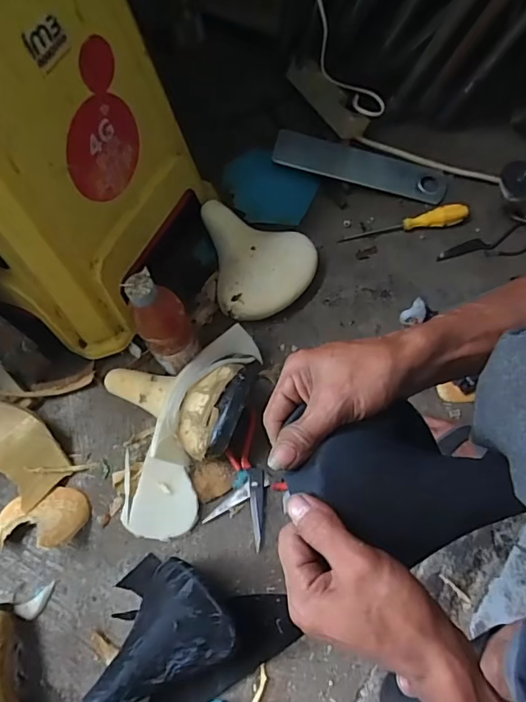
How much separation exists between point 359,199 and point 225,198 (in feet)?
0.777

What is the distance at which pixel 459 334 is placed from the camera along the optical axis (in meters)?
0.362

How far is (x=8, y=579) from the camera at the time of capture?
0.630 meters

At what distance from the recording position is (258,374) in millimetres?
724

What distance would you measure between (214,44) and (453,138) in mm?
497

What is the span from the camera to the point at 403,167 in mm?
867

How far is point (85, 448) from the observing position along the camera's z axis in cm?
69.8

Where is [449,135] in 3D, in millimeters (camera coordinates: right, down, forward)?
(358, -412, 919)

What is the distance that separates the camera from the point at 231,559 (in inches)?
24.70

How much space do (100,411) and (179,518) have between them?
205 millimetres

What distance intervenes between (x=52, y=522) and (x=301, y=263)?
51.0 centimetres

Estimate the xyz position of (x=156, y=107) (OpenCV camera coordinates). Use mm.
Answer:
(-138, -315, 629)

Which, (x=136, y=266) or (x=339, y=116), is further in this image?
(x=339, y=116)

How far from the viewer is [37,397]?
0.713m

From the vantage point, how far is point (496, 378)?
290 millimetres

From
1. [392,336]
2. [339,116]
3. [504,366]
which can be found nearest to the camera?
[504,366]

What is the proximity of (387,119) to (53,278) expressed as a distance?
0.692m

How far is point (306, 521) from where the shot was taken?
11.87 inches

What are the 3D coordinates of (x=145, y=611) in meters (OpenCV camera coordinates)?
(-0.140, 0.311, 0.561)

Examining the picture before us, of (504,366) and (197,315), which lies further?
(197,315)

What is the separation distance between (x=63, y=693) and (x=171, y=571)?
0.205 m

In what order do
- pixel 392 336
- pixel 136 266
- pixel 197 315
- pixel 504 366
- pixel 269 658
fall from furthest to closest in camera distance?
1. pixel 197 315
2. pixel 136 266
3. pixel 269 658
4. pixel 392 336
5. pixel 504 366

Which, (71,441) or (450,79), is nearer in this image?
(71,441)
